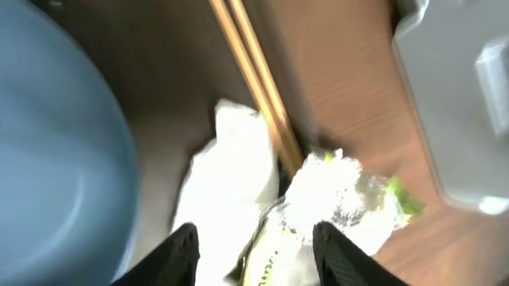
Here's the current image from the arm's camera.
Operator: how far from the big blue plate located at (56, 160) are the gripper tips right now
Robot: 5.5 inches
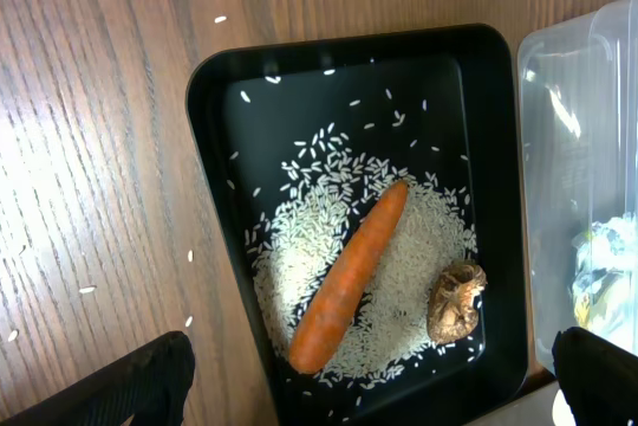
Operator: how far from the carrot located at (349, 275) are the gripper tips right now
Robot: 5.6 inches
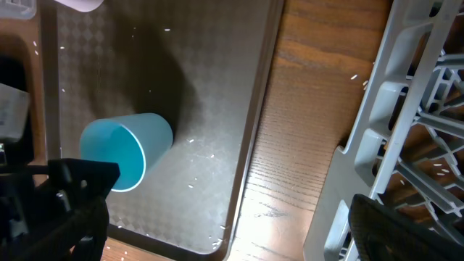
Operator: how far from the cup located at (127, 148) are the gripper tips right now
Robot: 8.8 inches
